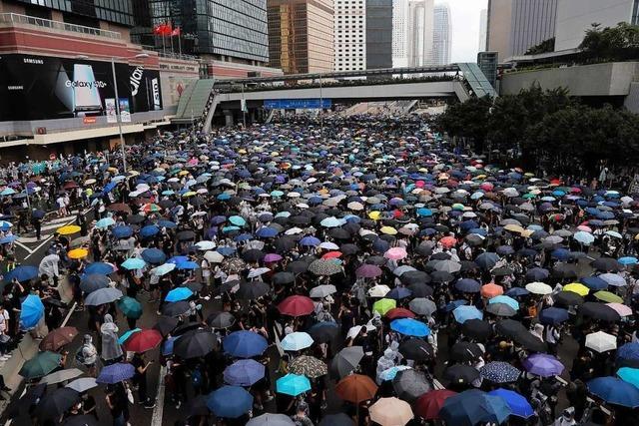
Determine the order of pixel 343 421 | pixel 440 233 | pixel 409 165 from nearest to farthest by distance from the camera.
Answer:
pixel 343 421 → pixel 440 233 → pixel 409 165

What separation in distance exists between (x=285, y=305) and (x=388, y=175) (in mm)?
17943

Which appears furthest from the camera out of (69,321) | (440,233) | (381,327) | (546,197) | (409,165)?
(409,165)

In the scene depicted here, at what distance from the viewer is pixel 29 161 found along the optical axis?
37156 millimetres

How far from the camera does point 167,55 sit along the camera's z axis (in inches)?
2657

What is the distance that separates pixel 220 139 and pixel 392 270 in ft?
112

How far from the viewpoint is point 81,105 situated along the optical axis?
44.0 metres

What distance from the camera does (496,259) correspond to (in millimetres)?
12641

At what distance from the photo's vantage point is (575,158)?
96.0 ft

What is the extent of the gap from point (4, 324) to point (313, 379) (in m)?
6.80

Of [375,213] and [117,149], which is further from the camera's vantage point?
[117,149]

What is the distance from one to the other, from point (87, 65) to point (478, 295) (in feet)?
144

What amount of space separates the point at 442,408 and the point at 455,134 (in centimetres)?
3886

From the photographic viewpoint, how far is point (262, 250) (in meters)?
14.4

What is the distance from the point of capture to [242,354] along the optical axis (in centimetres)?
829

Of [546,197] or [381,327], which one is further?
[546,197]

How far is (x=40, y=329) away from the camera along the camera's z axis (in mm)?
11562

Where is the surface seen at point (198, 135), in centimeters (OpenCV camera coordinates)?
(-1281, -822, 5184)

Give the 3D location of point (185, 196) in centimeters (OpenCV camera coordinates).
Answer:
(-568, -72, 2077)

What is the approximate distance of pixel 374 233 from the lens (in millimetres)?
14852

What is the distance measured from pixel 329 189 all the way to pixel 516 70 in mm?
43762

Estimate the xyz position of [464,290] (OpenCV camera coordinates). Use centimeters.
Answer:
(323, 173, 1091)
